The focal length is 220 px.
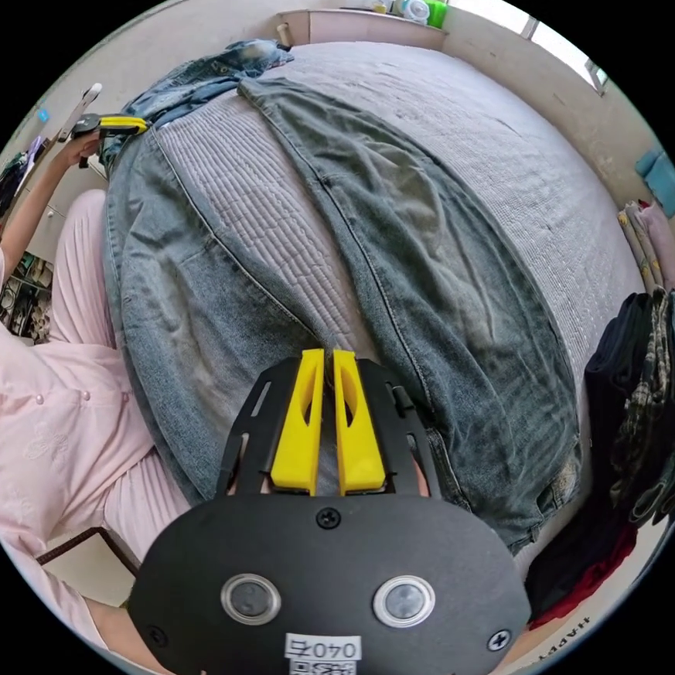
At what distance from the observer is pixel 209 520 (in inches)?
1.45

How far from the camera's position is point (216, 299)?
19.6cm

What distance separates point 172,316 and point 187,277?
45 millimetres

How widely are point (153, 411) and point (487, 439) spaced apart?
34.0 centimetres

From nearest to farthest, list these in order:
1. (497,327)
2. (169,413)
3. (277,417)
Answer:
(277,417) → (169,413) → (497,327)

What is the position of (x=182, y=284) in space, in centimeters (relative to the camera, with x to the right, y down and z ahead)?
(-16.8, -5.9, 19.7)

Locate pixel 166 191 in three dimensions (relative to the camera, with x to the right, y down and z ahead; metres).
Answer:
(-0.251, -0.222, 0.219)

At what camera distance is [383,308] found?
188 millimetres

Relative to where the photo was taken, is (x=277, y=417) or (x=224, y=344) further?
(x=224, y=344)

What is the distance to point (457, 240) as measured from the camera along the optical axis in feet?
0.739

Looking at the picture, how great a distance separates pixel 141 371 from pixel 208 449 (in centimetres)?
10.6

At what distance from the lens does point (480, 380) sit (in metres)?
0.180

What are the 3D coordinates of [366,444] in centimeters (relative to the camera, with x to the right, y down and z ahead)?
(1.0, 3.6, 6.7)

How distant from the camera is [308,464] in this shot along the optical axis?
61 mm

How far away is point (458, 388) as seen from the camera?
0.174m

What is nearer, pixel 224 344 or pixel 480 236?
pixel 224 344

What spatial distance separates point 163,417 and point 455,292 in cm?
32.8

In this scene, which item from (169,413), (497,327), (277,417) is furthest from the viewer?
(497,327)

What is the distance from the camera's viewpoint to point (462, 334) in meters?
0.199

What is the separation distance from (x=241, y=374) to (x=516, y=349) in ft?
0.983

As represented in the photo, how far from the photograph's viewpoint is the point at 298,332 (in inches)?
7.50

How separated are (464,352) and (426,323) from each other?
0.047 meters

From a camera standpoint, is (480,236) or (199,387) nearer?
(199,387)
